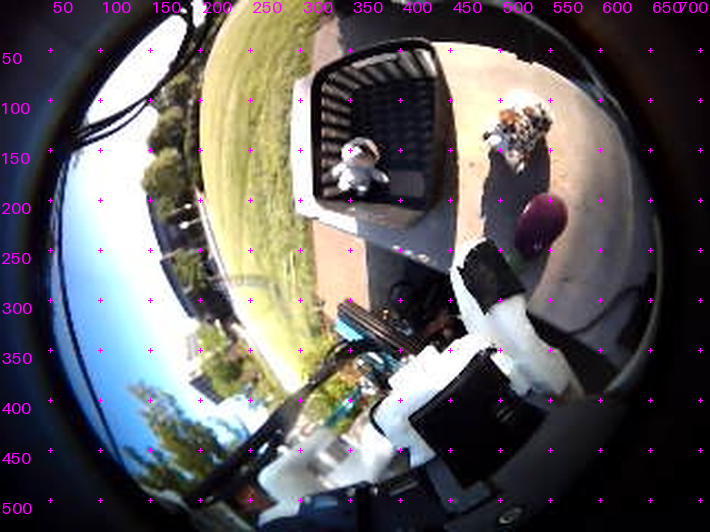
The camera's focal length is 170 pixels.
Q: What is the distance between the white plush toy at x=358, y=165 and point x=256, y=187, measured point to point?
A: 99.5 in
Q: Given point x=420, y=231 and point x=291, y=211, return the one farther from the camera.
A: point x=291, y=211
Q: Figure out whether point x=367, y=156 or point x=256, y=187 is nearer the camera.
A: point x=367, y=156
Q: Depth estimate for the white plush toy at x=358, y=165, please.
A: 14.9 in
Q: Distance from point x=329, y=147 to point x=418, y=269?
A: 21.8 in
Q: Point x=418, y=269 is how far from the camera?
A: 26.8 in
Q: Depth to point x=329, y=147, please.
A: 15.2 in
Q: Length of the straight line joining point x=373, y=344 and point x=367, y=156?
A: 19.1 in
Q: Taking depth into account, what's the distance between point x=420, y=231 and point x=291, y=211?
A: 65.1 in
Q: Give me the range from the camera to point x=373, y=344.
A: 17.1 in
